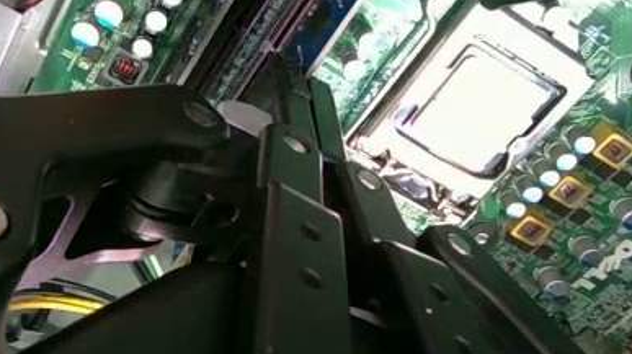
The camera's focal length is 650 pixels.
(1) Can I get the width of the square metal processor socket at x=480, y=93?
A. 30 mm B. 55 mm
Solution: B. 55 mm
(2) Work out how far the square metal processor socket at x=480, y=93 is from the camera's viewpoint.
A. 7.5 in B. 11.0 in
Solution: A. 7.5 in
